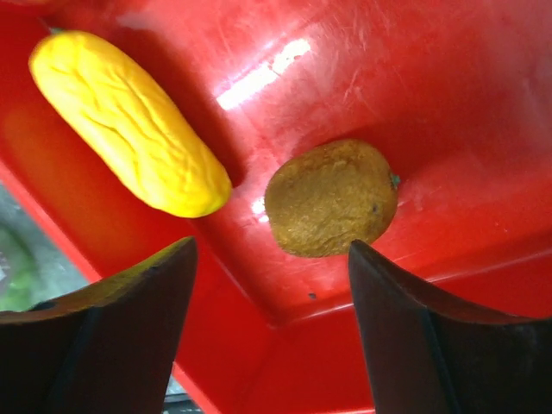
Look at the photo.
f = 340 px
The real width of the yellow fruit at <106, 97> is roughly 1.9 inches.
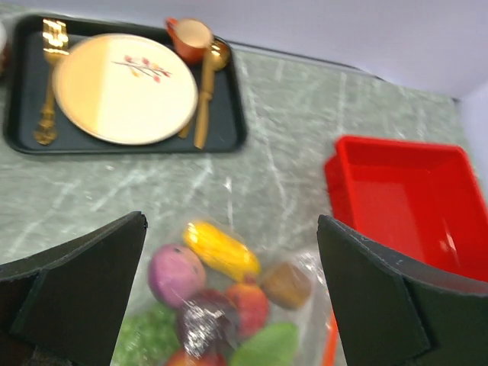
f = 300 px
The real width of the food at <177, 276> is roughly 2.6 inches.
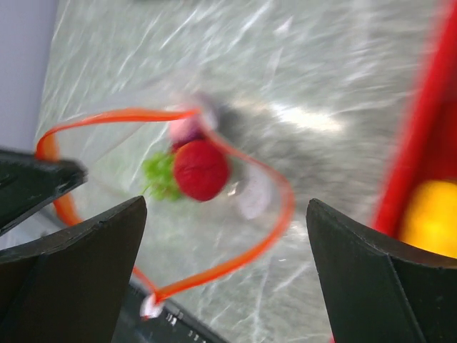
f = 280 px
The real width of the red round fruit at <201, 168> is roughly 2.6 inches.
